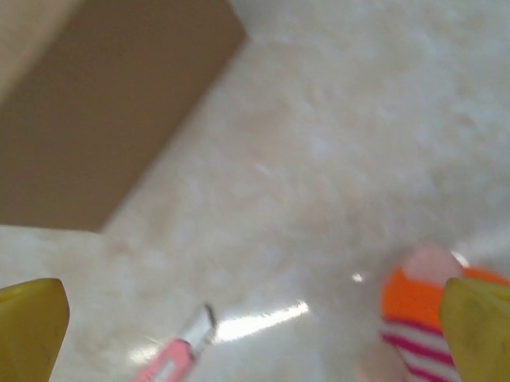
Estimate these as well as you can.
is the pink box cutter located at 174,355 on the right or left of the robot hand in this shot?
Left.
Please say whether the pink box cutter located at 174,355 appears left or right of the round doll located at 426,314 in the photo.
Left.
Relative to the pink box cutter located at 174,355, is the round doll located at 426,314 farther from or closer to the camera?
Closer.
